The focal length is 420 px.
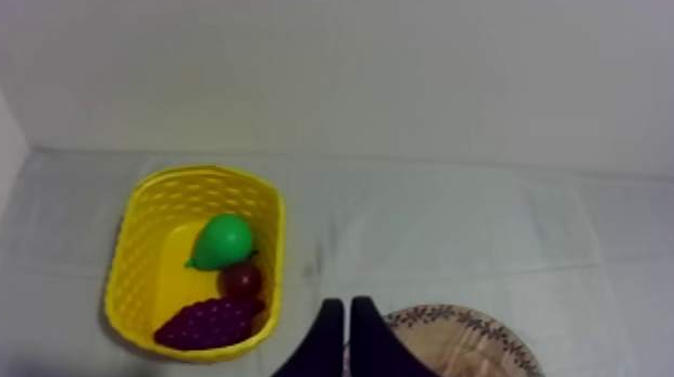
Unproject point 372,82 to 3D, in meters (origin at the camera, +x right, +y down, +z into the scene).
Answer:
(0.050, -0.152, 0.588)

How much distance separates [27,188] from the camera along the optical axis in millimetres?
569

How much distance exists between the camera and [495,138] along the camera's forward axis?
687mm

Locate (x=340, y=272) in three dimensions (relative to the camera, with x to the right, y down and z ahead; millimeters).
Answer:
(5, 118, 585)

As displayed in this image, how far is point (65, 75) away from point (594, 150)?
94.2cm

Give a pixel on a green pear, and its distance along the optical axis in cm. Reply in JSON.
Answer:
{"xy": [222, 242], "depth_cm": 51.8}

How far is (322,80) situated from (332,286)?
0.942 feet

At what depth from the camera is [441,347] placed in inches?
20.81

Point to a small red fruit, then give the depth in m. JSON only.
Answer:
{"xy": [241, 277], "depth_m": 0.501}

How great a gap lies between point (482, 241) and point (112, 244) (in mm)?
570

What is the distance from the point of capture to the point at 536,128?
67.2 centimetres

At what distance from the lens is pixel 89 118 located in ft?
1.941

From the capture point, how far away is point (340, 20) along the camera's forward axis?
51.0cm

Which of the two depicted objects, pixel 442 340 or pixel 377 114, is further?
pixel 377 114

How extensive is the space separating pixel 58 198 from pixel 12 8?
31.0cm

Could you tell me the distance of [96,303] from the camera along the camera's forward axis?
0.488 metres

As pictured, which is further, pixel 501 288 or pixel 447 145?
pixel 447 145

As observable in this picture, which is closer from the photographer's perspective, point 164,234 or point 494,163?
point 164,234

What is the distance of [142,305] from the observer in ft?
1.554
